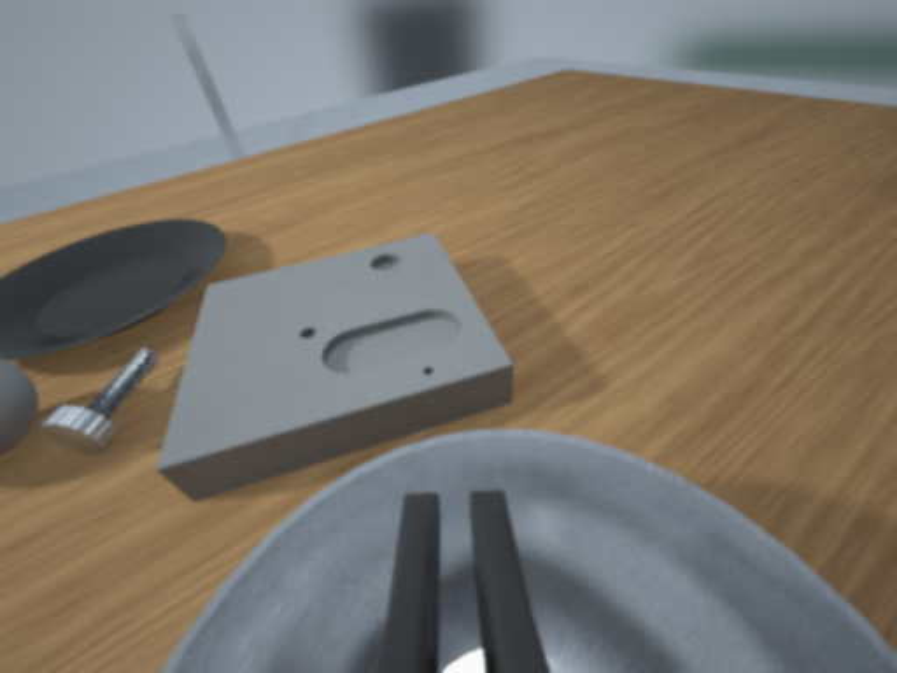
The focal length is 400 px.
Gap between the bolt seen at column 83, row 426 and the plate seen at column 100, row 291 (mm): 30
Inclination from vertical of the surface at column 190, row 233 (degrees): 65
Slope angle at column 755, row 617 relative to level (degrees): 61
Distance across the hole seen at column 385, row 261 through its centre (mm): 21
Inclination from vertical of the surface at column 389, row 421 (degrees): 0
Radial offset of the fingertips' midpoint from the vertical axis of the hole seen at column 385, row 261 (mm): 193
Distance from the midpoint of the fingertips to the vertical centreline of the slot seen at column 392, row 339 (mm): 115
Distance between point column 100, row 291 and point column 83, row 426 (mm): 187
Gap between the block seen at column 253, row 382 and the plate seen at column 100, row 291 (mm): 24
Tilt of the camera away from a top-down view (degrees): 48
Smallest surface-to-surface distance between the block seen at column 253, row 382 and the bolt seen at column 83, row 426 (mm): 30
